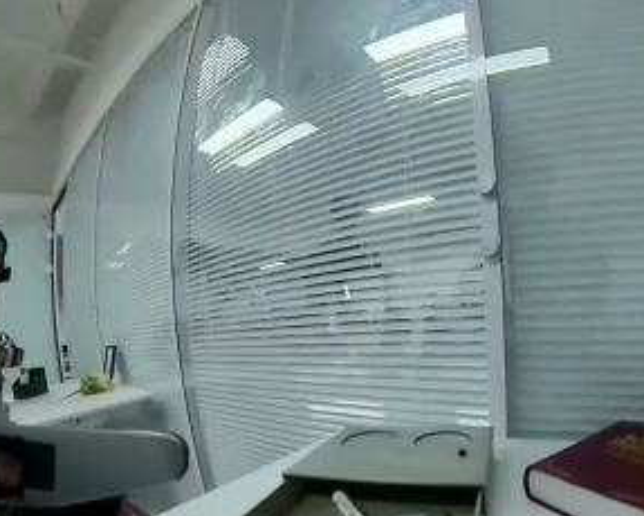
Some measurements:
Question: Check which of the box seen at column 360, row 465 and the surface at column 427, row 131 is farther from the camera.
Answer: the surface at column 427, row 131

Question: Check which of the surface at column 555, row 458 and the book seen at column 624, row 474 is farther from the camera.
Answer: the surface at column 555, row 458

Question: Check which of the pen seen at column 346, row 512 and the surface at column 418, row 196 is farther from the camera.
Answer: the surface at column 418, row 196

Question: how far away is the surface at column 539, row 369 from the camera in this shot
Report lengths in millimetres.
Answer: about 439 millimetres

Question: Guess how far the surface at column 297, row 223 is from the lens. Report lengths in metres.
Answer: about 0.845 metres

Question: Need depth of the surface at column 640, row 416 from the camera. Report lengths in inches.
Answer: about 12.2 inches

